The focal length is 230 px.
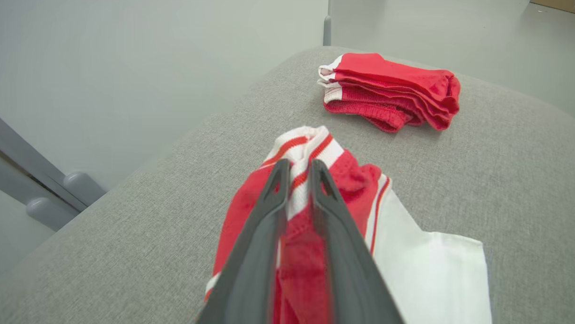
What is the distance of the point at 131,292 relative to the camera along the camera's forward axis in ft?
0.56

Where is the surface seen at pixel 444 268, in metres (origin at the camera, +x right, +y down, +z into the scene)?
(0.118, 0.080, 0.168)

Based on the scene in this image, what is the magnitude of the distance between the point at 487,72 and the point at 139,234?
165.5 centimetres

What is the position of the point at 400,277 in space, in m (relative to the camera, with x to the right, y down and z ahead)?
(0.081, 0.082, 0.162)

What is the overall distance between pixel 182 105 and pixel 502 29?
2194 mm

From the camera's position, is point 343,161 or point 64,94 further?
point 64,94

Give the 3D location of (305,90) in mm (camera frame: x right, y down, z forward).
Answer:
(28, -107, 337)

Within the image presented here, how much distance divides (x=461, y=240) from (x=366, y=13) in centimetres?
219.8

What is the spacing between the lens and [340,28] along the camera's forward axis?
1715 millimetres

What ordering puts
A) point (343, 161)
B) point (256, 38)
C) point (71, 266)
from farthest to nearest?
point (256, 38) → point (71, 266) → point (343, 161)

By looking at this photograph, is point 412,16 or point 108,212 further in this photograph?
point 412,16

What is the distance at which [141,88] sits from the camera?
470 millimetres

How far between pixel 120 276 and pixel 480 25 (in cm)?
234.5

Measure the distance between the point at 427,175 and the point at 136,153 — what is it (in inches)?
22.27

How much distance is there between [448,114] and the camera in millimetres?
235

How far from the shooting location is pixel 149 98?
493mm

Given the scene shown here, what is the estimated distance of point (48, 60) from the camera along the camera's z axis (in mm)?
337

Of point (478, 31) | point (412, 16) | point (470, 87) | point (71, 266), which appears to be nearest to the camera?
point (71, 266)

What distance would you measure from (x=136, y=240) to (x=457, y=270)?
0.856ft

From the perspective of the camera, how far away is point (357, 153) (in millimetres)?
246

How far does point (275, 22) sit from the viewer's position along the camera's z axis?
2.262ft

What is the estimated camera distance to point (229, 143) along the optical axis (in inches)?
10.84

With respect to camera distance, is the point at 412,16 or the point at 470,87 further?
the point at 412,16
